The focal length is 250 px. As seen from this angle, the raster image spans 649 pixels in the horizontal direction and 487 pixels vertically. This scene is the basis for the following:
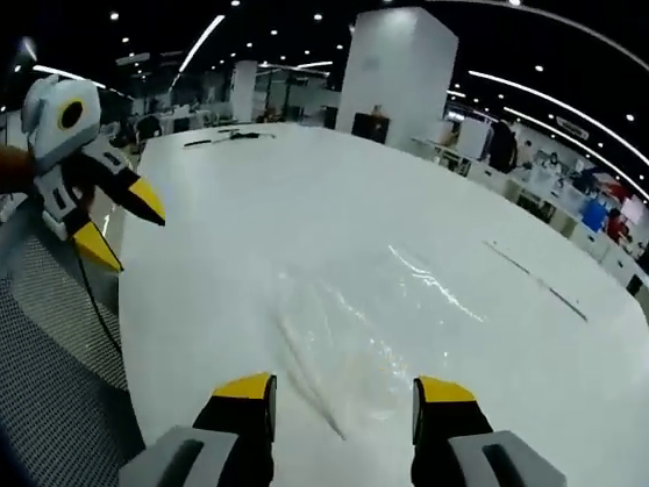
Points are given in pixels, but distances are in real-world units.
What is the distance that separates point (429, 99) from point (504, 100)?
2.836 meters

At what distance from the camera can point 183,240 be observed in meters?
0.318

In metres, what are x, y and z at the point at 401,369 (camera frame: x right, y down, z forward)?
(0.069, 0.113, 0.193)

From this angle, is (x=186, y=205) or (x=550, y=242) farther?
(x=550, y=242)

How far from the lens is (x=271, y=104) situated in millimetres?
4667

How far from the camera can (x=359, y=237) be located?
1.240 ft

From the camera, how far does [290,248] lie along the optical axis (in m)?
0.331

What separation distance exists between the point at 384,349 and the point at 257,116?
559.6 cm

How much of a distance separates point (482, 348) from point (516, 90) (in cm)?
539.6

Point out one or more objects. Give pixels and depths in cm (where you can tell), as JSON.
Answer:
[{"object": "bag", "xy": [355, 328], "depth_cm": 22.9}, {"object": "chair", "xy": [40, 357]}, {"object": "white pillar", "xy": [394, 72], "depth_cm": 190.6}, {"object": "thin dark strip", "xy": [569, 305]}]

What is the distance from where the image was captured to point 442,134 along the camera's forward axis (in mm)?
1982

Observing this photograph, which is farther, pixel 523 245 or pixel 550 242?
pixel 550 242

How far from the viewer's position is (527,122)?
304.8 centimetres

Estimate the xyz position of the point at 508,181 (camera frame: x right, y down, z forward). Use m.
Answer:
(1.606, -0.578, 1.672)

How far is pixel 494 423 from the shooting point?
0.444 feet

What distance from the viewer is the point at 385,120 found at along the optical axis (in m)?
2.052

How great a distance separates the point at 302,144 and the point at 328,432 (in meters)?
1.007

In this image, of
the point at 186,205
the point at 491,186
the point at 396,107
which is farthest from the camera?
the point at 396,107
